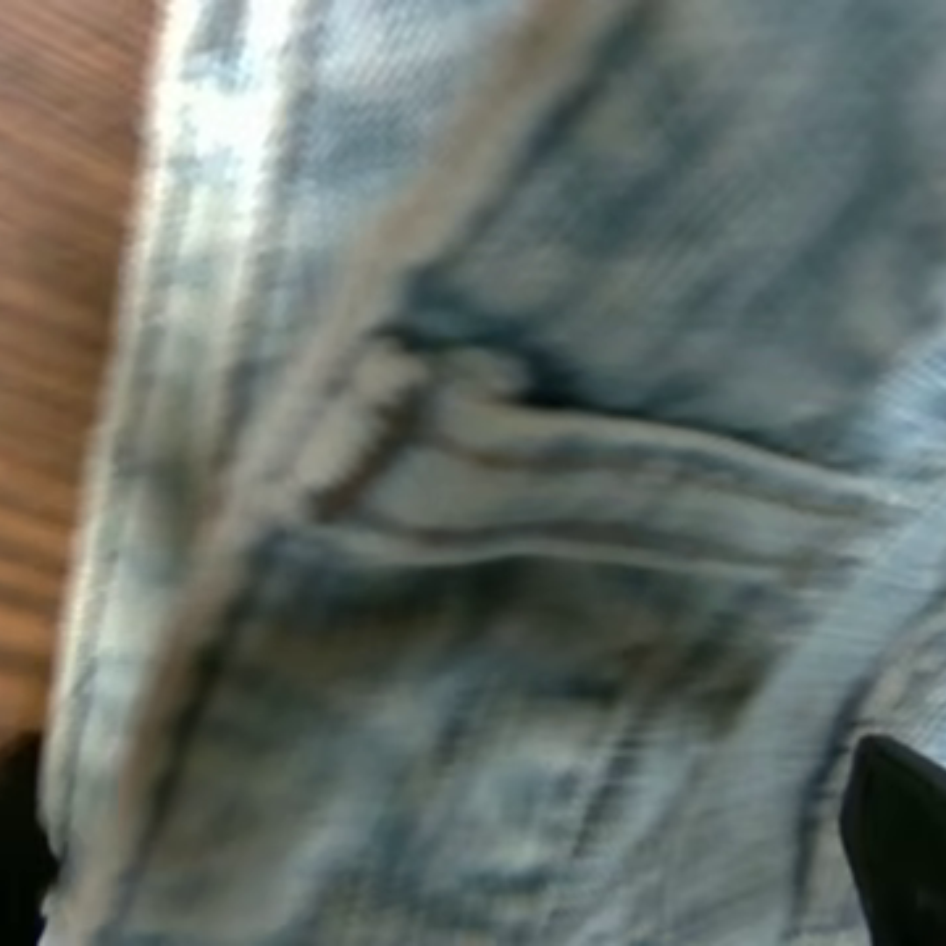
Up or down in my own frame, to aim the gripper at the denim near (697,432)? Up.
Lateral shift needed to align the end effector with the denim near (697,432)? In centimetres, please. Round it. Right 3 cm.
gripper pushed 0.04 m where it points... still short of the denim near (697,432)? No.
